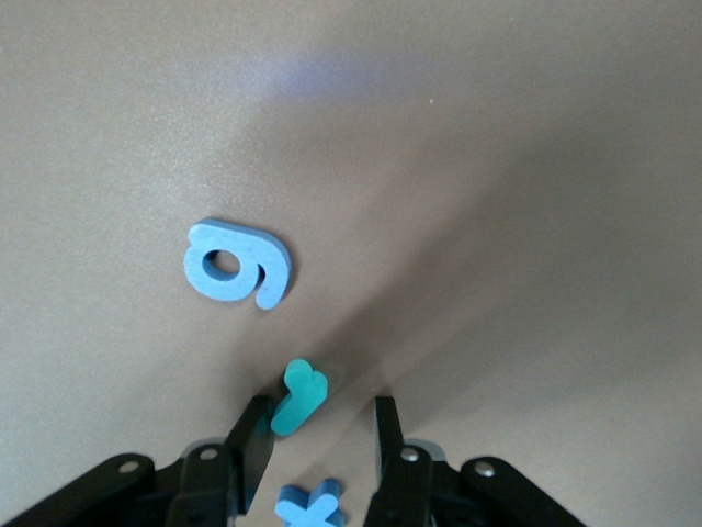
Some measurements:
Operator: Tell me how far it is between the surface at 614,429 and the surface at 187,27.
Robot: 20.2 cm or so.
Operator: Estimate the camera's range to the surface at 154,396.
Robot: That's 15.4 cm.
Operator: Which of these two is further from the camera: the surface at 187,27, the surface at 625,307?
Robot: The surface at 625,307, I'd say.
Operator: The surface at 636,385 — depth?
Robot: 15.5 cm, roughly.
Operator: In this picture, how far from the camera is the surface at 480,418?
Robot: Its depth is about 15.8 cm.
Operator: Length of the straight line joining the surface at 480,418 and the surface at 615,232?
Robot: It's about 8.1 cm.
